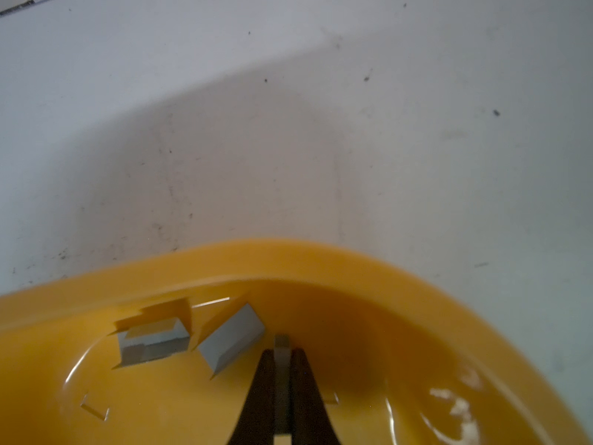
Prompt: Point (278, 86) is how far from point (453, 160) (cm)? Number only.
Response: 7.5

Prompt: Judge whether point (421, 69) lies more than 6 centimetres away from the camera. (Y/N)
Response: Y.

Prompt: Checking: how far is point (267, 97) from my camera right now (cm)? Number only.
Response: 10.4

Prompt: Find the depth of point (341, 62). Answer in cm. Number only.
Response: 10.3

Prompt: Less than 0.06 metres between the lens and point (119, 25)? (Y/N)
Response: N.

